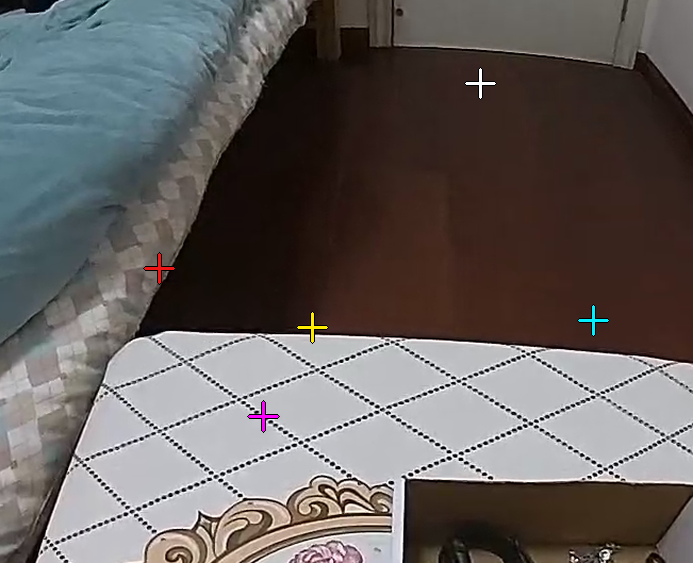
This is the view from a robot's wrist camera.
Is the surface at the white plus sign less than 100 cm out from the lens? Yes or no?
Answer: No.
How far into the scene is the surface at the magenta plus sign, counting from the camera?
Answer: Somewhere near 45.5 cm.
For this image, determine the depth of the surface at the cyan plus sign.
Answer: It's about 115.2 cm away.
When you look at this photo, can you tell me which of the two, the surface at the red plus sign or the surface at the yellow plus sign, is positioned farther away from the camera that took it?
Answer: I'd go with the surface at the yellow plus sign.
